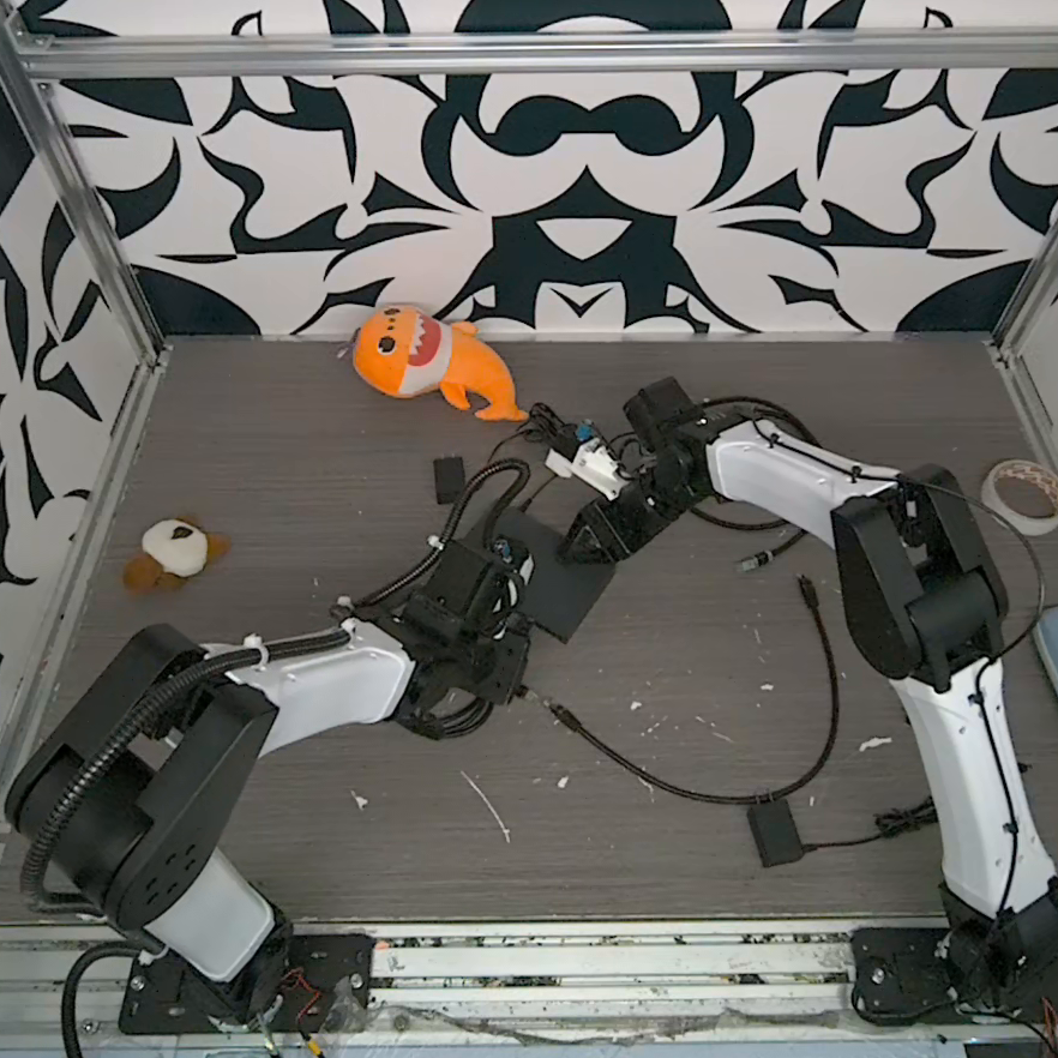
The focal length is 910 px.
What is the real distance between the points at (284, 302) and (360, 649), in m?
0.73
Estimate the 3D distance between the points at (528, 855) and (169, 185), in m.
0.86
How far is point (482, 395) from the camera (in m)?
1.16
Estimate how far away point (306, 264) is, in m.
1.19
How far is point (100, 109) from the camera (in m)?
1.02
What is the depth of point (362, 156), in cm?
108.1
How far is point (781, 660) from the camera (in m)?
0.95
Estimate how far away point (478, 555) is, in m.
0.74
